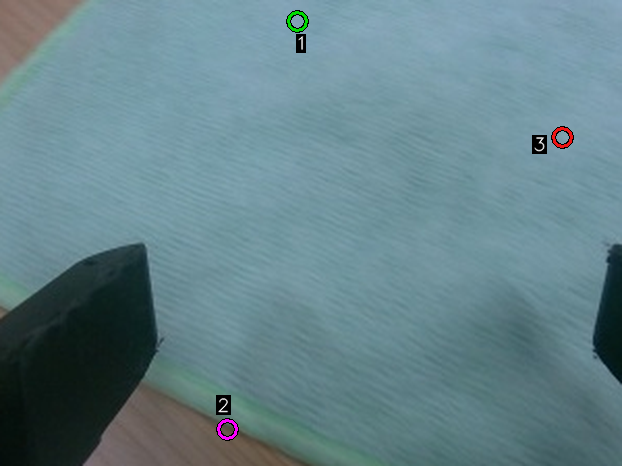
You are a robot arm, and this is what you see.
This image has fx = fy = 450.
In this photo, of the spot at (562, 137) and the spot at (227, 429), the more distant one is the spot at (562, 137).
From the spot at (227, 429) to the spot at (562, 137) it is 13.2 cm.
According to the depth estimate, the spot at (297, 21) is 17.3 cm from the camera.
